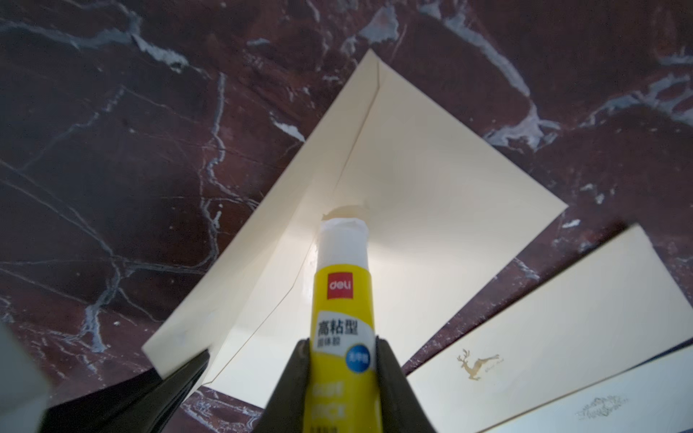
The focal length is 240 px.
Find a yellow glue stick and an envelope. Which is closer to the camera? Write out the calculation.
Yellow glue stick: at (343, 394), depth: about 7.0 cm
Envelope: at (388, 158), depth: about 10.8 cm
Comparison: 7.0 < 10.8
Closer: yellow glue stick
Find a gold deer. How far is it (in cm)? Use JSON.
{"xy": [480, 363], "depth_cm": 16.2}
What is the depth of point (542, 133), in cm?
10.3
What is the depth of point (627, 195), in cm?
11.5
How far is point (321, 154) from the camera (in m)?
0.11
